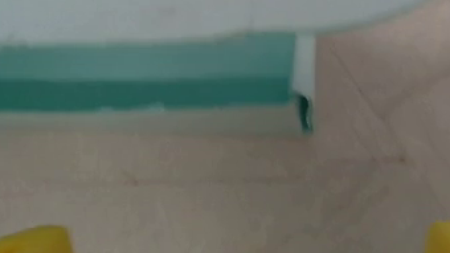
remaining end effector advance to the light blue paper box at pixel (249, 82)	0.11 metres.
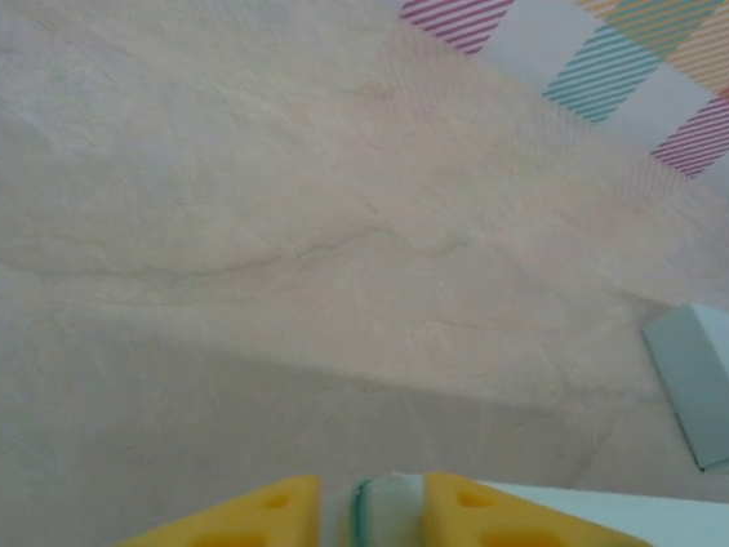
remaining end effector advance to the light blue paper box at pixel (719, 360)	0.20 metres.
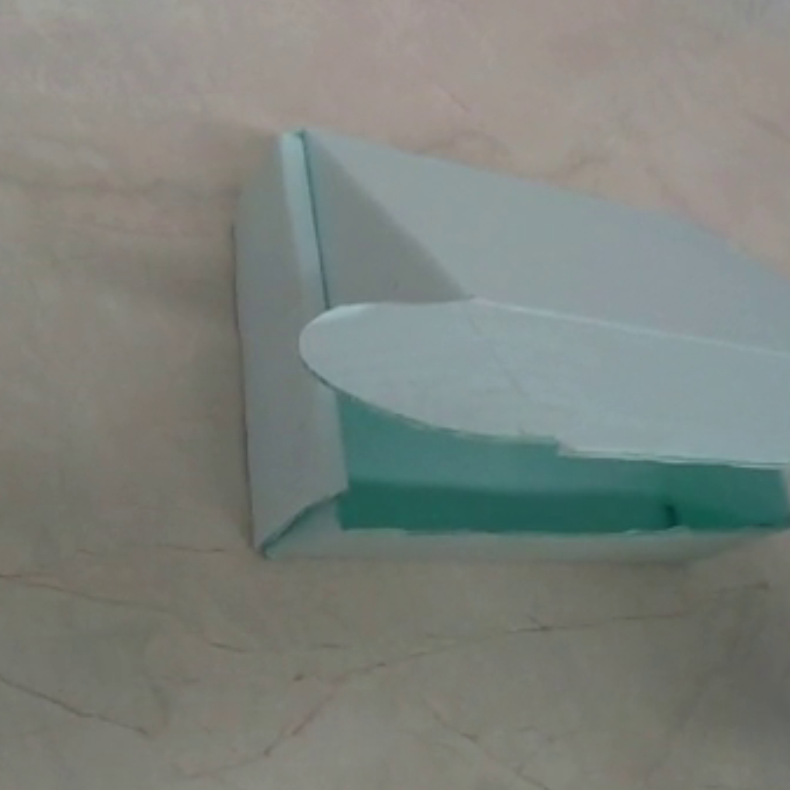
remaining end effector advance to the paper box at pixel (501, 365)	0.06 metres.
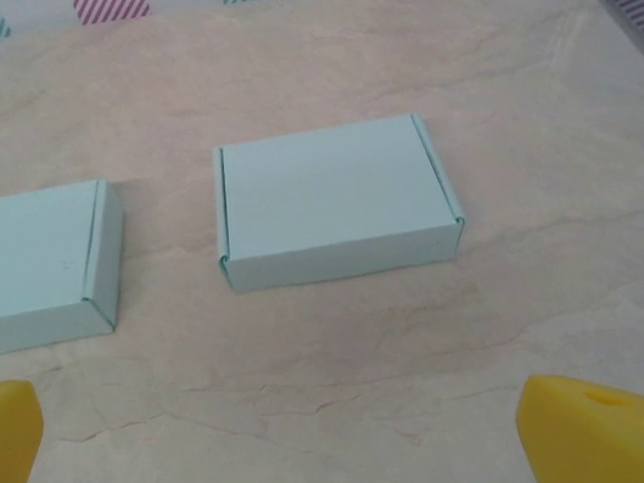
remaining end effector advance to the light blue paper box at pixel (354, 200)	0.22 metres.
